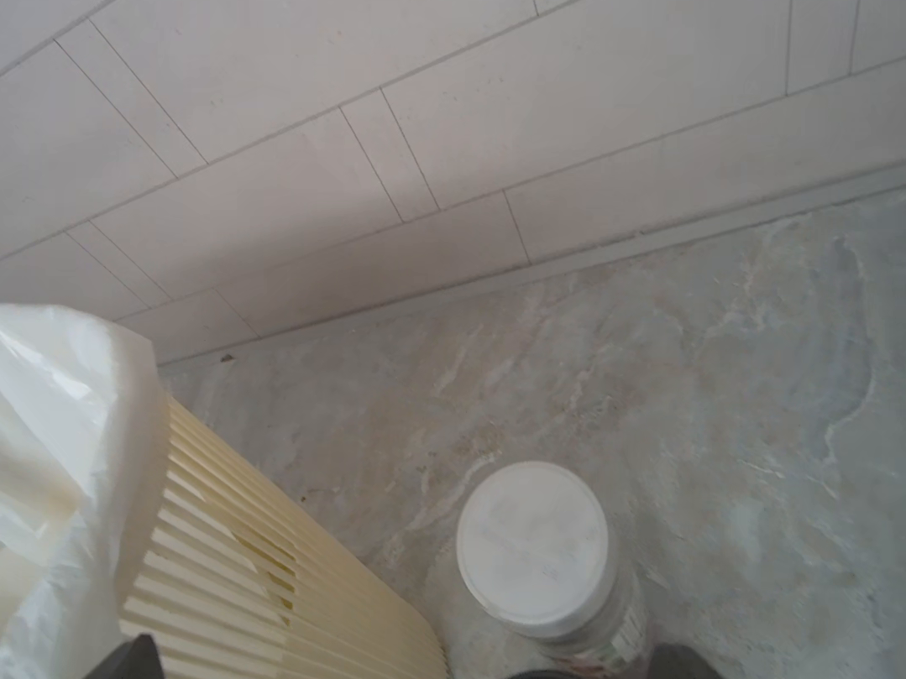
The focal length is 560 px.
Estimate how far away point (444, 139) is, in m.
0.461
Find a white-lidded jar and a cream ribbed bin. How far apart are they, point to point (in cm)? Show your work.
White-lidded jar: pixel (545, 570), depth ≈ 22.2 cm
Cream ribbed bin: pixel (304, 667), depth ≈ 23.1 cm
Gap in the image plane ≈ 10.4 cm
Depth gap = 23.1 - 22.2 = 0.9 cm
Straight-line distance = √(gap in the image plane² + depth gap²) = √(10.4² + 0.9²) = 10.4 cm
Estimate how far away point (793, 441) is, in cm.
35.9
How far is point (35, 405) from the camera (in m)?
0.250
